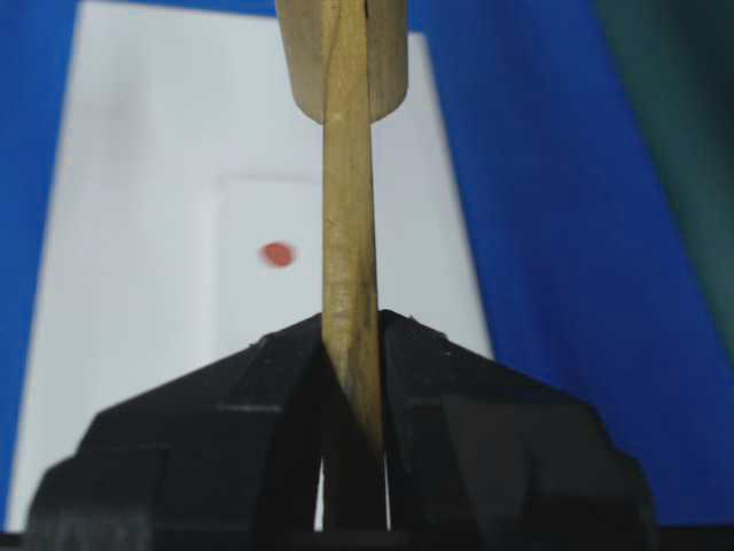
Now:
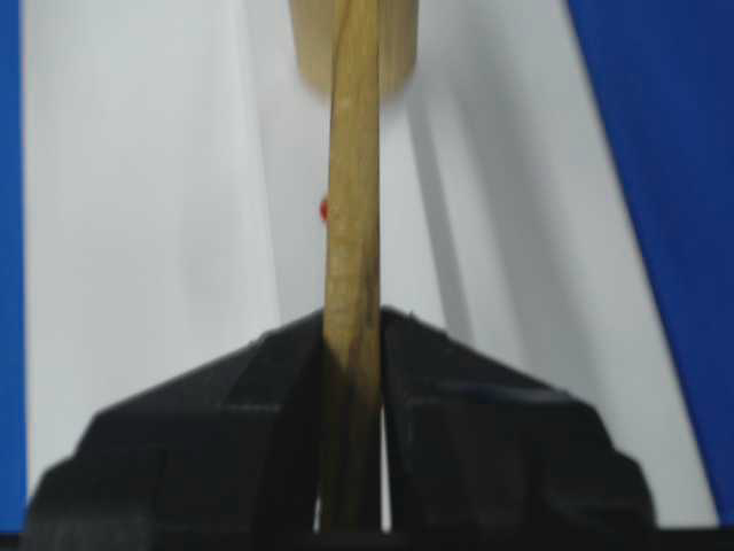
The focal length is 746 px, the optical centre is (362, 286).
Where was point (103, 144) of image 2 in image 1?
[120, 300]
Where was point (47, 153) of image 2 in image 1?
[76, 302]
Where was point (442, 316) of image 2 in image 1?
hidden
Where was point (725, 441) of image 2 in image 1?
out of view
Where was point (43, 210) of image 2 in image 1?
[66, 346]
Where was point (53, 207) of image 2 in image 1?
[74, 344]
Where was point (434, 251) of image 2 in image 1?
hidden
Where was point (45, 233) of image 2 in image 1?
[65, 364]
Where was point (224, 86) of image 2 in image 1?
[219, 266]
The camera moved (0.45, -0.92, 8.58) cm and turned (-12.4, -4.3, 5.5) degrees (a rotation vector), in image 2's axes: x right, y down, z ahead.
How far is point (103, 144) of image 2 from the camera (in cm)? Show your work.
Same point in image 1: (120, 300)
Lens distortion: small
With the camera's turn undone = (120, 300) rotated by (12.4, 4.3, -5.5) degrees = (172, 159)
Shift in x = 172 - 103 = 69 px
Pixels from centre = 172 - 362 = -190 px
Depth = (focal length * move right - pixels from centre * move ahead) / shift = (746 * 0.45 - (-190) * 8.58) / 69 = (335.7 - (-1630.2)) / 69 = 1965.9 / 69 = 28.5 cm
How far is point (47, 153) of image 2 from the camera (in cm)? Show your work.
Same point in image 1: (76, 302)
Lens distortion: small
With the camera's turn undone = (76, 302) rotated by (12.4, 4.3, -5.5) degrees = (130, 165)
Shift in x = 130 - 47 = 83 px
Pixels from centre = 130 - 362 = -232 px
Depth = (focal length * move right - pixels from centre * move ahead) / shift = (746 * 0.45 - (-232) * 8.58) / 83 = (335.7 - (-1990.56)) / 83 = 2326.26 / 83 = 28.0 cm
